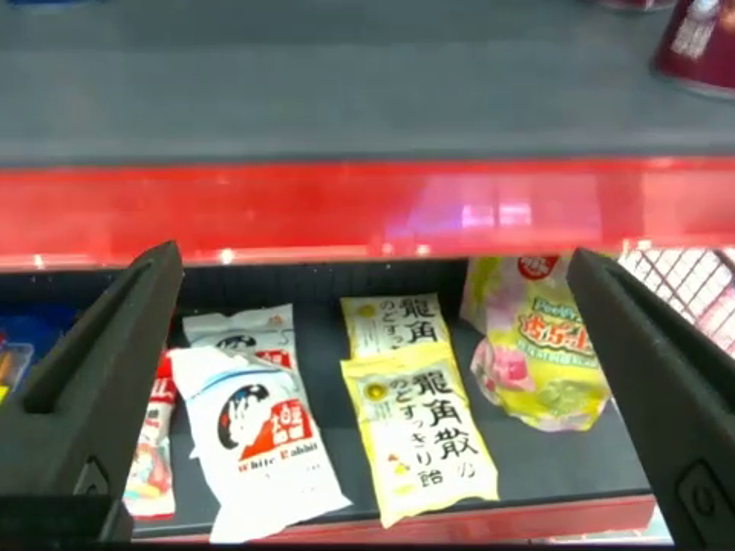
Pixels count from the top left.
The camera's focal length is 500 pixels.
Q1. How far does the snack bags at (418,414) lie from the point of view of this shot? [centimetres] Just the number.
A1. 54.4

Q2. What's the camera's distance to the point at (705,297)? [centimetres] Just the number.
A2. 51.4

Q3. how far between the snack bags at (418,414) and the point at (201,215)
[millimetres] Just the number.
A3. 404

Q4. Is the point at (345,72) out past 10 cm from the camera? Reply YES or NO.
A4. YES

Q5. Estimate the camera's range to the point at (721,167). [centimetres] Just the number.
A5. 21.9

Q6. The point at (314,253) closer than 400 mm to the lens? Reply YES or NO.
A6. YES

